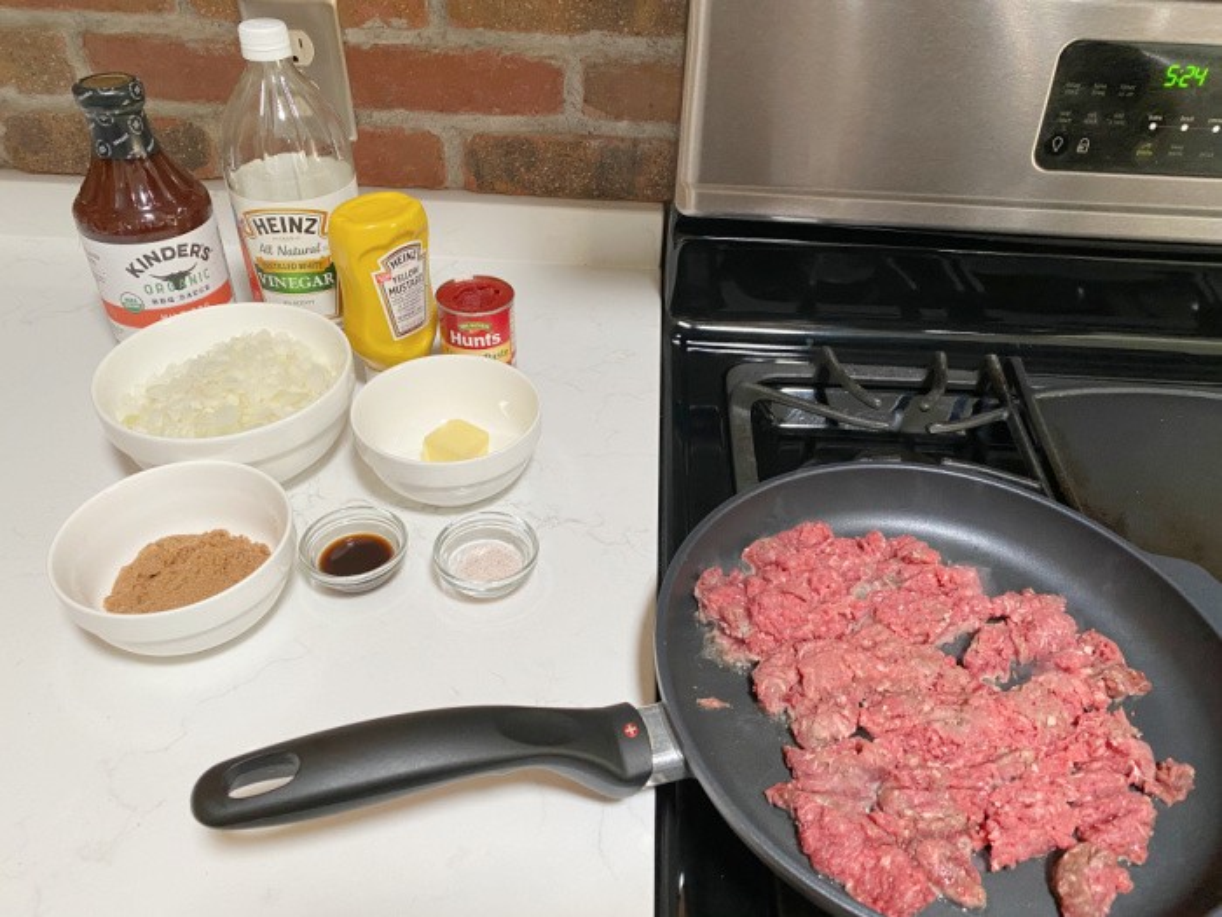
<question>Does the bowl of brown sugar seen at (175,558) have a width larger than 8 cm?
Options: No | Yes</question>
<answer>Yes</answer>
<question>Does the clear plastic bottle seen at (285,173) have a width larger than 20 cm?
Options: Yes | No</question>
<answer>No</answer>
<question>Does the barbecue sauce bottle seen at (142,213) have a width larger than 21 cm?
Options: No | Yes</question>
<answer>No</answer>
<question>What's the real length of the chopped onion seen at (229,388), longest dimension?
Options: 31.4 cm | 6.5 cm | 14.3 cm | 68.8 cm</question>
<answer>14.3 cm</answer>
<question>How far apart are the chopped onion seen at (229,388) and the clear plastic bottle seen at (285,173) in real space, point to point?
Options: 4.3 cm | 17.2 cm | 8.6 cm</question>
<answer>17.2 cm</answer>
<question>Give me the longest visible dimension of the bowl of chopped onion seen at (227,386).
Options: 17.0 cm | 31.2 cm | 9.2 cm</question>
<answer>17.0 cm</answer>
